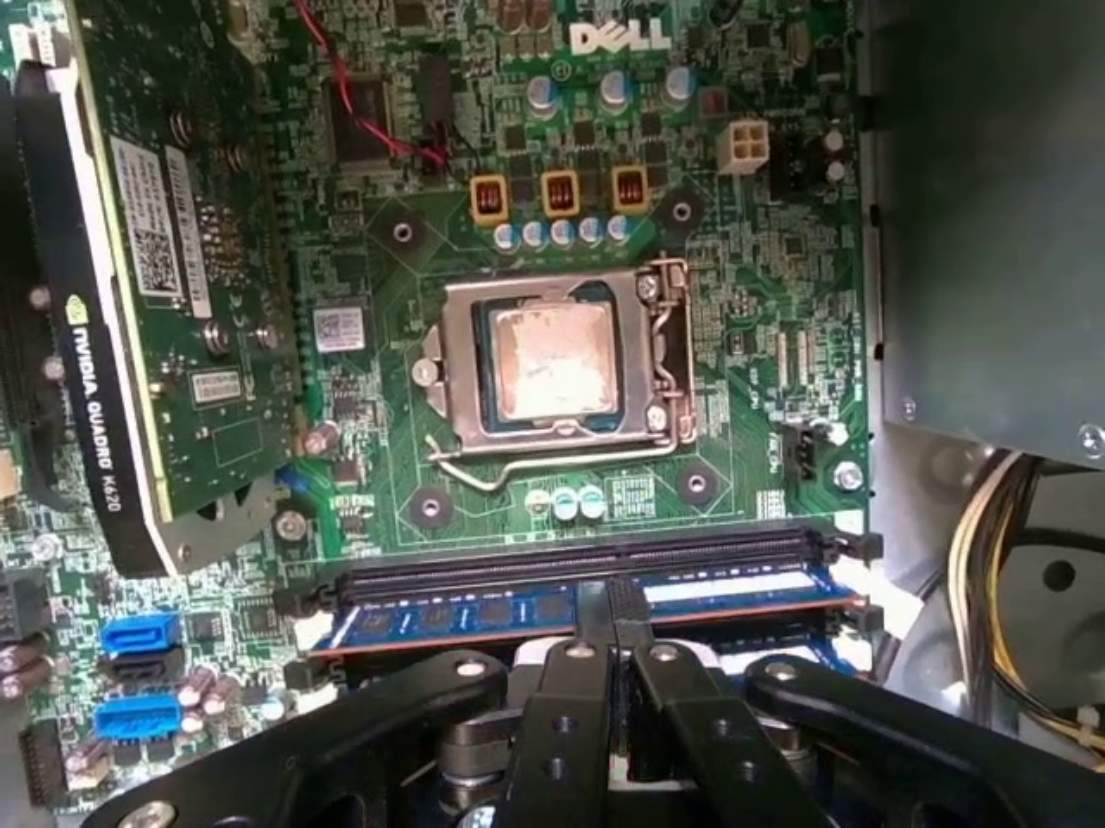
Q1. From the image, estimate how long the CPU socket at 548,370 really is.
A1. At its longest, the CPU socket at 548,370 measures roughly 7.3 cm.

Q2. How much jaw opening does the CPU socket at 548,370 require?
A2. The CPU socket at 548,370 has a width of 5.1 cm.

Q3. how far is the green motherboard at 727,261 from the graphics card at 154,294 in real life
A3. The green motherboard at 727,261 lies at a distance from the graphics card at 154,294 of about 13.6 cm.

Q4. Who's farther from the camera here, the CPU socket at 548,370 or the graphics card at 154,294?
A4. Depth comparison of the CPU socket at 548,370 and the graphics card at 154,294: the farther is the CPU socket.

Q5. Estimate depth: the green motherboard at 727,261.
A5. In camera coordinates, the green motherboard at 727,261 has a depth of 18.5 cm.

